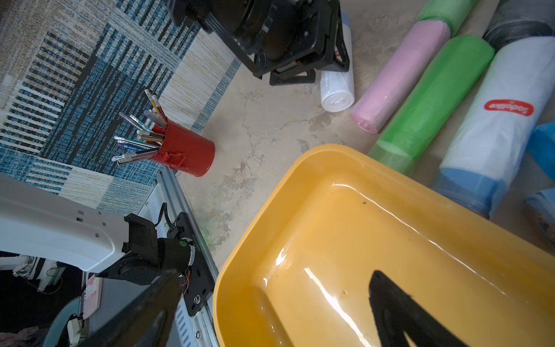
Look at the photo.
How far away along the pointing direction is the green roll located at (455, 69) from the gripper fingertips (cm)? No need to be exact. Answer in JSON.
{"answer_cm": 16}
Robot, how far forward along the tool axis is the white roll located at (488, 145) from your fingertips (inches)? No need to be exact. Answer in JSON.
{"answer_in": 4}
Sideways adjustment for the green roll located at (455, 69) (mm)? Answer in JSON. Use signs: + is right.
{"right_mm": 181}
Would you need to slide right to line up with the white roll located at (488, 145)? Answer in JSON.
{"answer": true}
